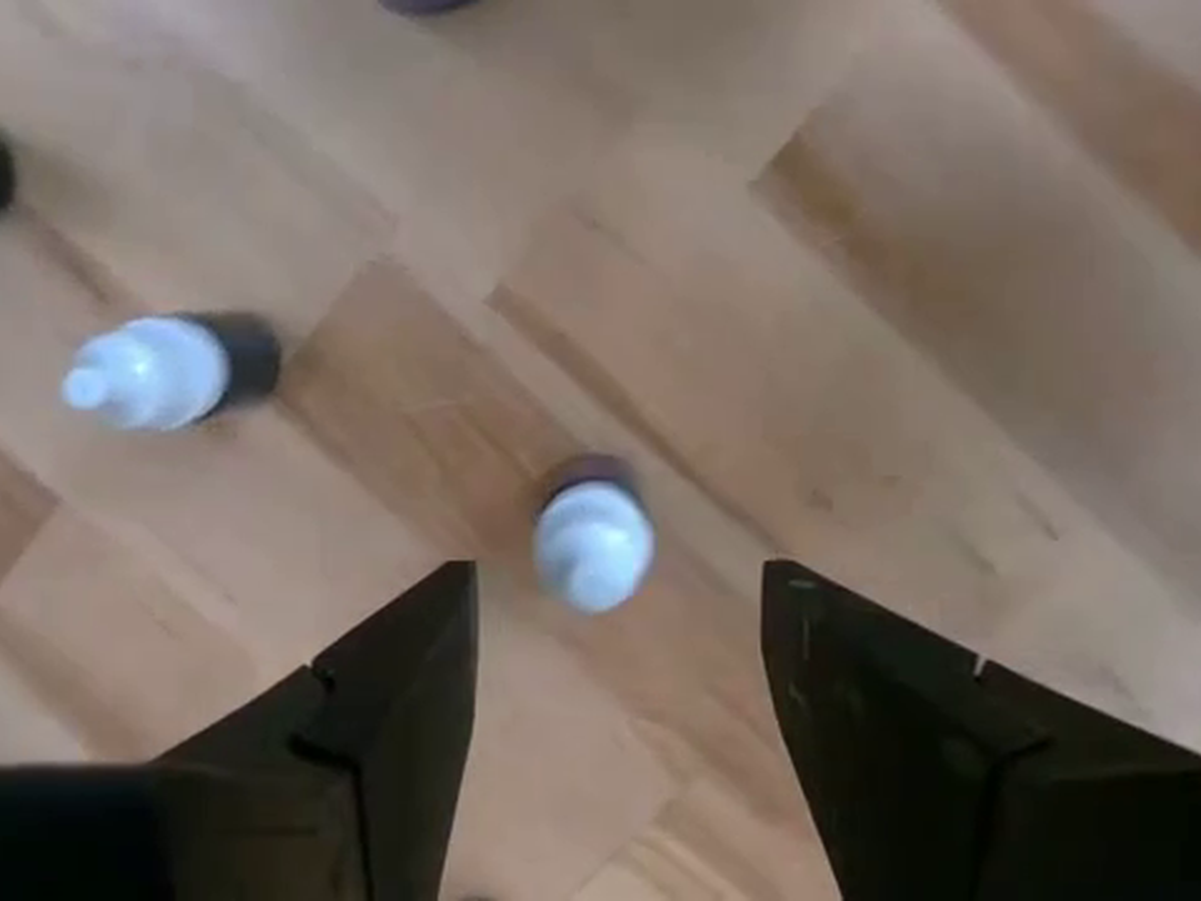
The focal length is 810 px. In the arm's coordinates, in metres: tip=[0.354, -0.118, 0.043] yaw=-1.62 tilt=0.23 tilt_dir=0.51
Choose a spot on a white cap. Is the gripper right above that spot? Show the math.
White cap: pixel (596, 534)
Where the gripper would land: (630, 580)
Offset right in the picture ≈ -0.005 m
Offset up in the picture ≈ 0.006 m
Picture right, in the arm's axes = (cos(yaw), sin(yaw)) = (cos(-1.62), sin(-1.62)) = (-0.049, -0.999)
Picture up, in the arm's axes = (-sin(yaw), cos(yaw)) = (0.999, -0.049)
Move = offset right · picture right + offset up · picture up = -0.005 · (-0.049, -0.999) + 0.006 · (0.999, -0.049) = (0.006, 0.005) m
Goal = tip + move = (0.354, -0.118) + (0.006, 0.005) = (0.360, -0.113) m
Length of the move = √(0.006² + 0.005²) = 0.008 m
Lined up (within 0.02 m)? 0.008 < 0.02, so yes
